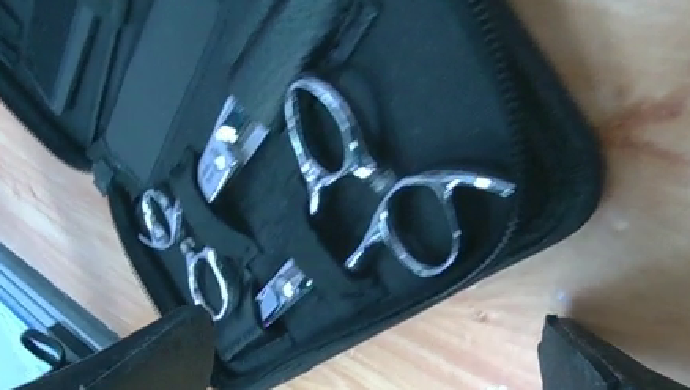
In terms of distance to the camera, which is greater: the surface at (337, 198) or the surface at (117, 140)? the surface at (117, 140)
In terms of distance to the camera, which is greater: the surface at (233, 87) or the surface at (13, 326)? the surface at (13, 326)
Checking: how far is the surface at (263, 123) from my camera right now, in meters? 0.177 m
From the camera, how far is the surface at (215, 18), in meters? 0.179 m
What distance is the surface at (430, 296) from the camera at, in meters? 0.156 m
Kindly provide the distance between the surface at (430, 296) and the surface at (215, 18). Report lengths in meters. 0.090 m
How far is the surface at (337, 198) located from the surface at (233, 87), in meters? 0.041 m
